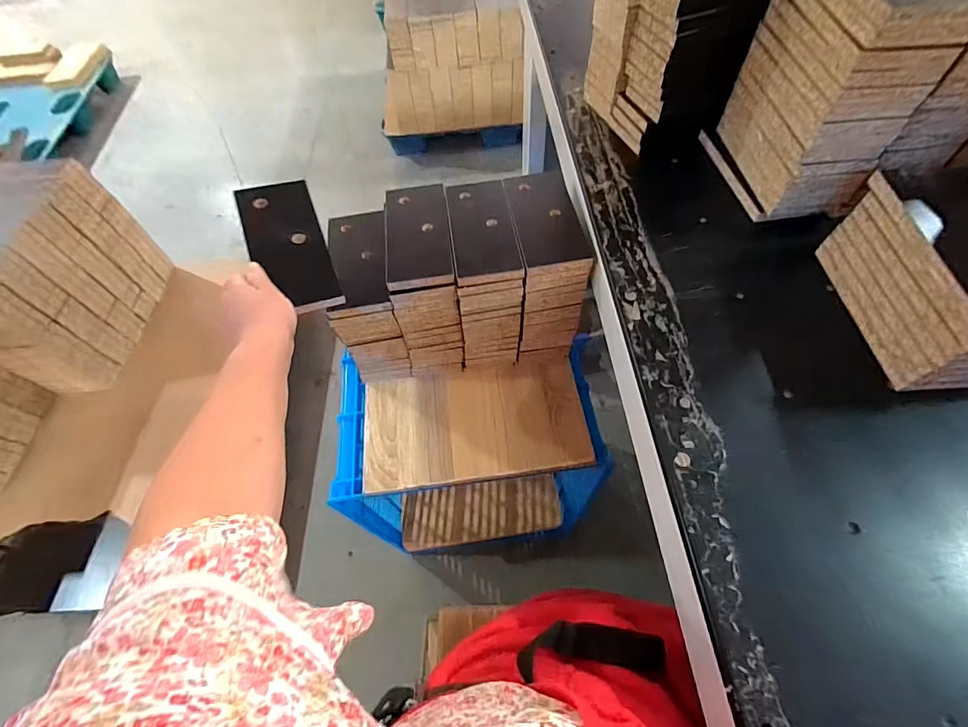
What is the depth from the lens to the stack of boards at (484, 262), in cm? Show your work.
Edge pixels: (481, 181), (501, 364)
Actual size parallel to the image plane ≈ 30.5 cm
Size in the image = sqrt((501 - 481)^2 + (364 - 181)^2) = 184 px
Focal length ≈ 430 px
Distance = focal length * actual size / size in the image = 430 * 30.5 / 184 = 71.3 cm
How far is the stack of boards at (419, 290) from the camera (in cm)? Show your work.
Edge pixels: (409, 188), (432, 371)
Actual size parallel to the image plane ≈ 30.7 cm
Size in the image = sqrt((432 - 409)^2 + (371 - 188)^2) = 184 px
Distance = focal length * actual size / size in the image = 430 * 30.7 / 184 = 71.7 cm
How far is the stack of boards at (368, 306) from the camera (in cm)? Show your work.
Edge pixels: (346, 216), (376, 380)
Actual size parallel to the image plane ≈ 27.7 cm
Size in the image = sqrt((376 - 346)^2 + (380 - 216)^2) = 167 px
Distance = focal length * actual size / size in the image = 430 * 27.7 / 167 = 71.3 cm
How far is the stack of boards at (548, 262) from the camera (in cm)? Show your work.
Edge pixels: (545, 171), (561, 347)
Actual size parallel to the image plane ≈ 29.3 cm
Size in the image = sqrt((561 - 545)^2 + (347 - 171)^2) = 177 px
Distance = focal length * actual size / size in the image = 430 * 29.3 / 177 = 71.2 cm
